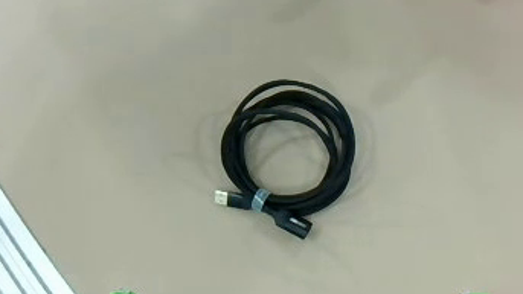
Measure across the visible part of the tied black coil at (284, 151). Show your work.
Real span ≈ 12.5 cm
Endpoints: (226, 127), (348, 178)
Apparent span = √((348 − 226)² + (178 − 127)²) = 132 px
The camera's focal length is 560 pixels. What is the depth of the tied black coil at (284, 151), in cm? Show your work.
Distance = focal length × real span / apparent span = 560 × 12.5 / 132 = 53.0 cm
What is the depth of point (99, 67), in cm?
57.7
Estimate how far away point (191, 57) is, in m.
0.57
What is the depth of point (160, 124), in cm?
55.2
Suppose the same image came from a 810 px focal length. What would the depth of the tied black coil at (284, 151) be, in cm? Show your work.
Distance = focal length × real span / apparent span = 810 × 12.5 / 132 = 76.7 cm
